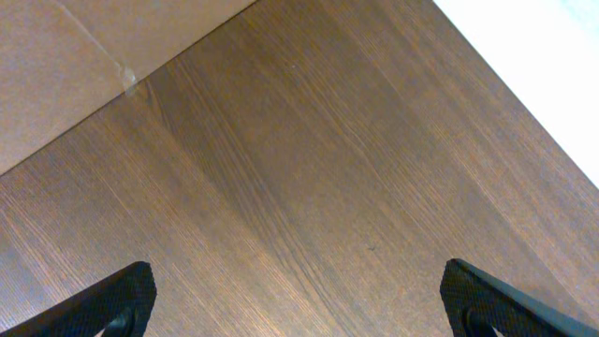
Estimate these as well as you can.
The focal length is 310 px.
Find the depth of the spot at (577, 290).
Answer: About 42.6 centimetres from the camera.
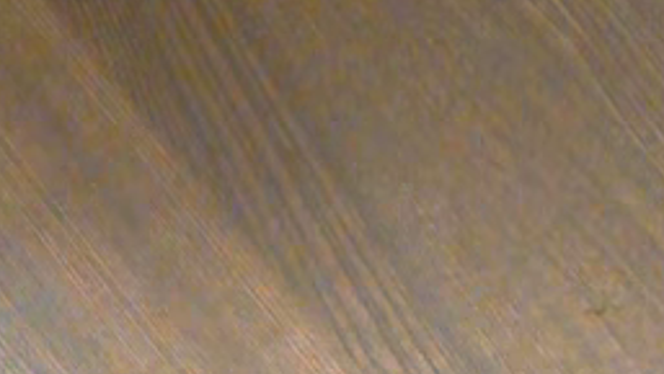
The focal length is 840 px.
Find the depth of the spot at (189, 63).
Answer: About 38.7 centimetres from the camera.
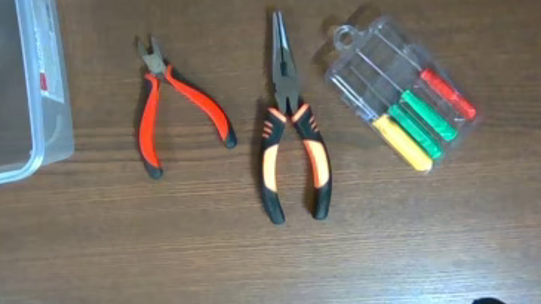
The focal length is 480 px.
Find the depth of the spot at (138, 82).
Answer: About 38.5 centimetres from the camera.
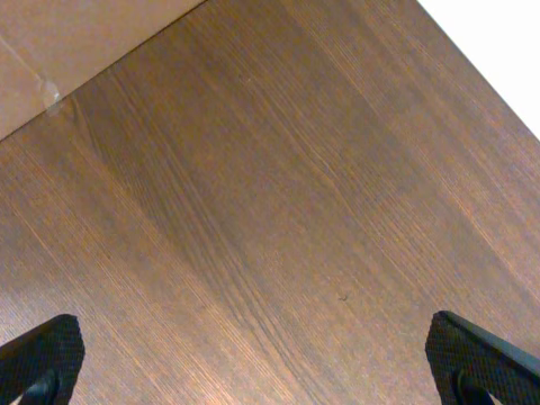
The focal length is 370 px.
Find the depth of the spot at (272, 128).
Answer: About 41.1 centimetres from the camera.
